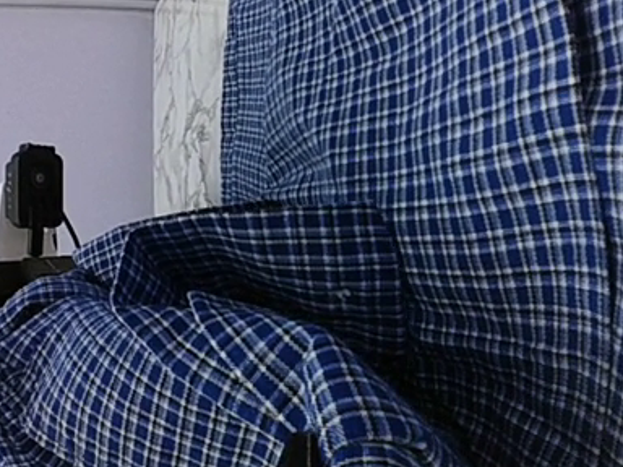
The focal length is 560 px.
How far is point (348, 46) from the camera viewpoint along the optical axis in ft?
0.575

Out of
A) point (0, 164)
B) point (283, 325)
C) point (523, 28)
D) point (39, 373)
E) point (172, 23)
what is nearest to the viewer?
point (523, 28)

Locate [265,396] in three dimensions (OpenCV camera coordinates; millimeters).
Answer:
(-10, 37, 122)

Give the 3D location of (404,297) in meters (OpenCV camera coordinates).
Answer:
(0.028, 0.019, 0.165)

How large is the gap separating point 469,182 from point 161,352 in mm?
86

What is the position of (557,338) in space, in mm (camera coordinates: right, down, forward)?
(53, 23, 112)

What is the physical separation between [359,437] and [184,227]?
9.7 centimetres

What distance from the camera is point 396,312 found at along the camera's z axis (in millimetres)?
166

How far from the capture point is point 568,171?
0.103 meters

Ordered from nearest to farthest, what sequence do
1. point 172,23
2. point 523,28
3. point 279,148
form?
point 523,28 < point 279,148 < point 172,23

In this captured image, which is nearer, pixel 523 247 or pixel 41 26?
pixel 523 247

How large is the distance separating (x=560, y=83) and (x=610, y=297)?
0.044m

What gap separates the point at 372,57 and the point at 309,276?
0.230 feet

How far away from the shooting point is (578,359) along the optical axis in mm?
107

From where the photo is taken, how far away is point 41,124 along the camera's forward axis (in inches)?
28.23

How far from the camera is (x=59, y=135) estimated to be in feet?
2.386

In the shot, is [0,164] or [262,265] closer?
[262,265]

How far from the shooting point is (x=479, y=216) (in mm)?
128

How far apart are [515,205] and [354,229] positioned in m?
0.058

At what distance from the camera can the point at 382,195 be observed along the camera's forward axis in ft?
0.541

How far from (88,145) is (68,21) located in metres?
0.191

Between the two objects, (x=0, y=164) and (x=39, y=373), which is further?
(x=0, y=164)

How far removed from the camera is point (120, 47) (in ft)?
2.485
